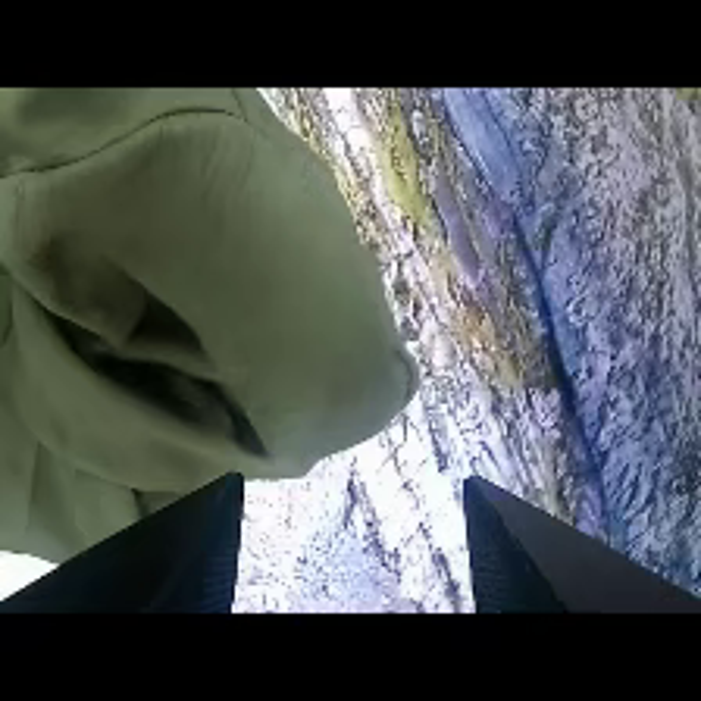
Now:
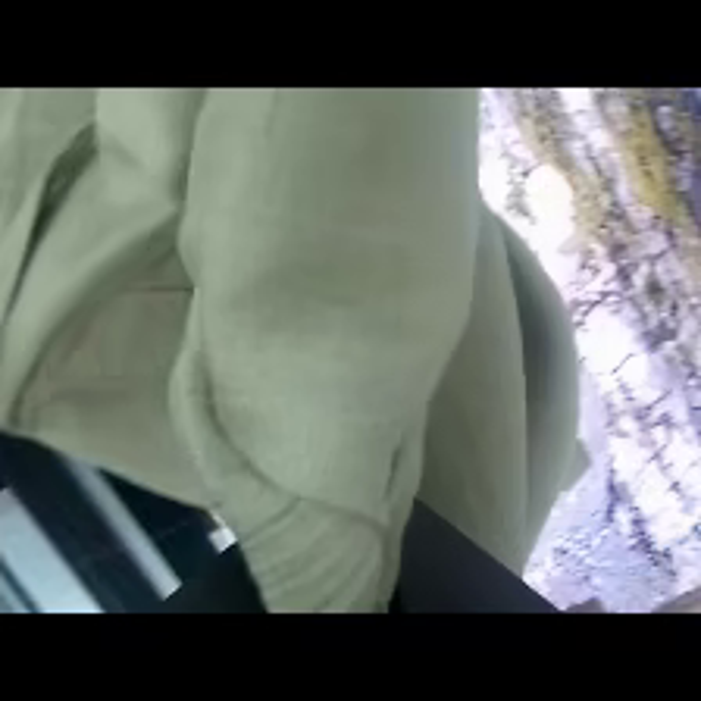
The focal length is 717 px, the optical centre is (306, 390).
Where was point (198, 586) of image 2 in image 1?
on the gripper
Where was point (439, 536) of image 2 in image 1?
on the gripper
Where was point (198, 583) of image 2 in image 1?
on the gripper
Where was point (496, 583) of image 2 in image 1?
on the gripper
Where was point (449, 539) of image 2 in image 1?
on the gripper
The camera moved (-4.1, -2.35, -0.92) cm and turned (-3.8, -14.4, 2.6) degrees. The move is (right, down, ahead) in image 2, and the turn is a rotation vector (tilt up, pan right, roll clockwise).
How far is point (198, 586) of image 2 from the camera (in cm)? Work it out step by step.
Same point in image 1: it moves with the camera, so can't triangulate
Estimated depth ≈ 11.1 cm
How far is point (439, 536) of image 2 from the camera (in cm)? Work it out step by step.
Same point in image 1: it moves with the camera, so can't triangulate
Estimated depth ≈ 13.2 cm
